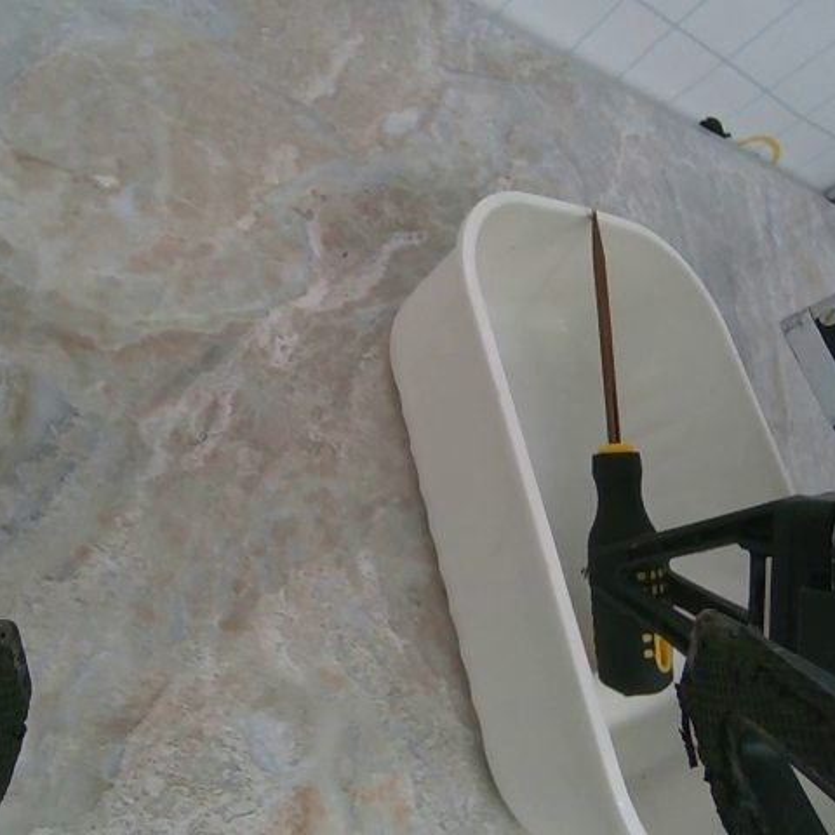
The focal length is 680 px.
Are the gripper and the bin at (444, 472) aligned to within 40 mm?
No
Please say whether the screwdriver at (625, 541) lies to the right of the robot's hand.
Yes
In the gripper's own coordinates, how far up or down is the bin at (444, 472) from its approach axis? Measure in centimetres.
The up/down offset of the bin at (444, 472) from the tool axis, in the end effector's frame, is 5.5 cm down.
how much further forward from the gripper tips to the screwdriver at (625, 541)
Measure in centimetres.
Roughly 13.5 cm.
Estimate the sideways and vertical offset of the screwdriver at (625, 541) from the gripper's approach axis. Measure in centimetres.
Move the gripper 10.2 cm to the right and 8.3 cm down.
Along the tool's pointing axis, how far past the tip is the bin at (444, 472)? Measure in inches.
5.4 in more.
